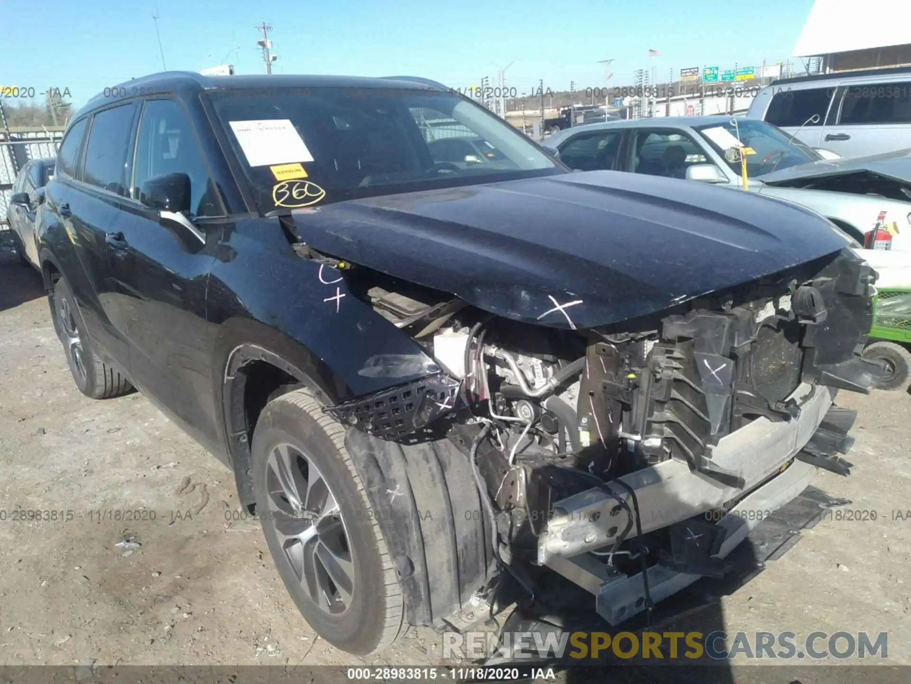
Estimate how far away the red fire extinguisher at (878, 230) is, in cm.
468.4
